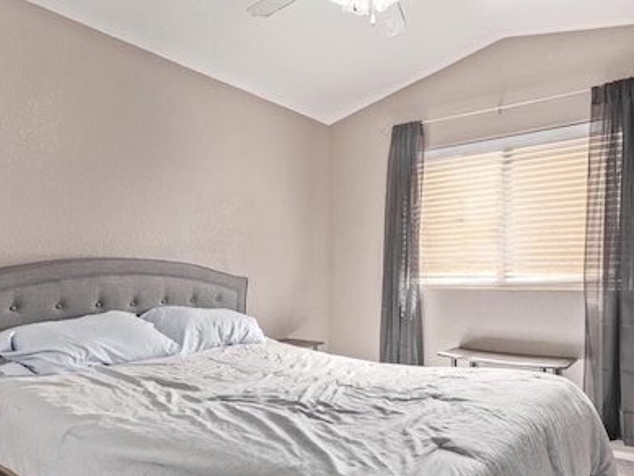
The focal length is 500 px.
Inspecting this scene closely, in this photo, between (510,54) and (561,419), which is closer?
(561,419)

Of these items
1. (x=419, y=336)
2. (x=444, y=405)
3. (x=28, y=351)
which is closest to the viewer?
(x=444, y=405)

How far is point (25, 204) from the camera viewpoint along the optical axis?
8.80 ft

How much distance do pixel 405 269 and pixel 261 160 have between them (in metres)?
1.46

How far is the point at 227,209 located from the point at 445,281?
5.88ft

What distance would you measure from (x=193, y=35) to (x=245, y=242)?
1.49 metres

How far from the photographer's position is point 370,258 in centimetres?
441

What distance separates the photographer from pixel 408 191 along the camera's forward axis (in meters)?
4.07

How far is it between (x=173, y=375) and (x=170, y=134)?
6.01 feet

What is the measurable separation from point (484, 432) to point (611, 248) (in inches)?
87.2

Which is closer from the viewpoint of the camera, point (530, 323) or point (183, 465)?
point (183, 465)

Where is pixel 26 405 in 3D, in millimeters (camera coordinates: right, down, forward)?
(-1010, 585, 1712)

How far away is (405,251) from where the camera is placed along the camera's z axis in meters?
4.02

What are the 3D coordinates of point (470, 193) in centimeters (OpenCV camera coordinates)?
(119, -34, 387)

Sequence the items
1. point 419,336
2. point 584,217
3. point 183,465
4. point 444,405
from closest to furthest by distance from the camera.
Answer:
1. point 183,465
2. point 444,405
3. point 584,217
4. point 419,336

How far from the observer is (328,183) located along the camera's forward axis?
4.76 metres

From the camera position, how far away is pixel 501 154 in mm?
3749

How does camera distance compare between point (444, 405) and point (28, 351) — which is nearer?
point (444, 405)

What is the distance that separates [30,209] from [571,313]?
3.39m

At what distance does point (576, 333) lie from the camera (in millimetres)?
3297

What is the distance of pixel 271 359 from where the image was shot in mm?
2655

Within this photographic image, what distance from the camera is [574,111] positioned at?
3419mm

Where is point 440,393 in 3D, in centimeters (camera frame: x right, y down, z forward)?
(47, 59, 185)
